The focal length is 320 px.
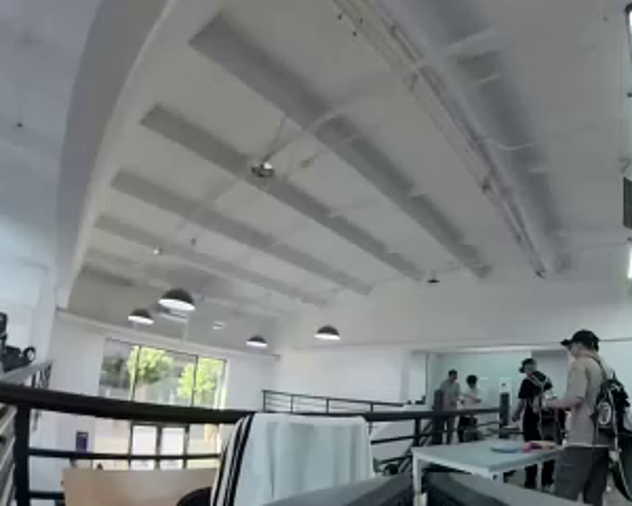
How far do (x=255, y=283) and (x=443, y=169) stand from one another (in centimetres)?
449.0

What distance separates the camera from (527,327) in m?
4.551

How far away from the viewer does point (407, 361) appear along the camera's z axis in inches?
222.55

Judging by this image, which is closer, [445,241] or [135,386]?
[445,241]

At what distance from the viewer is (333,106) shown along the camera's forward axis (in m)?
3.002

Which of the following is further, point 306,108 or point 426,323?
point 426,323

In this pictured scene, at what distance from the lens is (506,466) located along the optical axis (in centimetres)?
142.0

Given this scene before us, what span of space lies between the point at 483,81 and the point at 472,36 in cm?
52.8

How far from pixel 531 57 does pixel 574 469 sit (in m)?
3.012

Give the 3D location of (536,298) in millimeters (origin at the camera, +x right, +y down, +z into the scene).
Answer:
(3819, 688, 4652)

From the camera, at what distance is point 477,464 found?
4.843 feet

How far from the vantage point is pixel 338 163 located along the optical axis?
384.1cm

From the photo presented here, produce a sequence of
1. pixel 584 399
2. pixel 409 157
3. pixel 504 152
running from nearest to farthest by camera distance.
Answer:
pixel 584 399, pixel 504 152, pixel 409 157

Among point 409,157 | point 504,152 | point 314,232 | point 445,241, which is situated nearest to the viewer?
point 504,152

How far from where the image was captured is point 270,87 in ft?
9.311

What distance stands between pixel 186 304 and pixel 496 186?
169.84 inches

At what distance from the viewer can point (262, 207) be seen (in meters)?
5.005

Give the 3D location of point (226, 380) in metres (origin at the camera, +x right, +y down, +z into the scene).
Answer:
(-2.011, 2.622, 6.637)

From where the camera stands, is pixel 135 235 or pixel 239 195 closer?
pixel 239 195

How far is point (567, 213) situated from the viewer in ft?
10.547

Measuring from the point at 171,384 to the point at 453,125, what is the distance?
6.790m

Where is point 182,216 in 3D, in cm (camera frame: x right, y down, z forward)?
(-203.4, -58.5, 504.6)

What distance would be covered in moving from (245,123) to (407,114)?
5.566 feet
